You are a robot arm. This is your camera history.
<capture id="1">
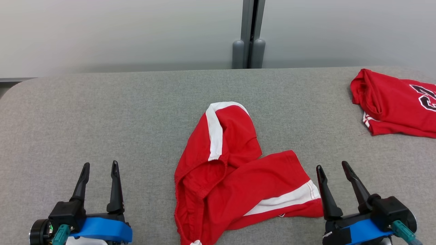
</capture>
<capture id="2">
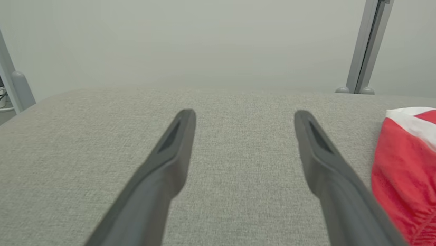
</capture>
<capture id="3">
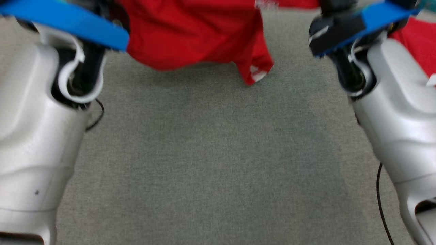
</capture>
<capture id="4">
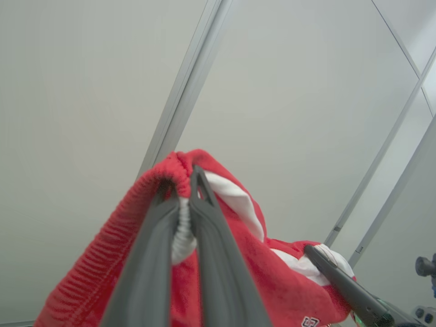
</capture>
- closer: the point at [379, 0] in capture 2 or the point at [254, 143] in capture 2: The point at [254, 143] in capture 2.
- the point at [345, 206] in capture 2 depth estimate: 0.064 m.
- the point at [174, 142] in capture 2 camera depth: 0.087 m.
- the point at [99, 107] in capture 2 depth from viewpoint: 0.408 m.
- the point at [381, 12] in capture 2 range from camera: 0.575 m.
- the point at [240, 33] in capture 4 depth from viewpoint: 0.501 m.
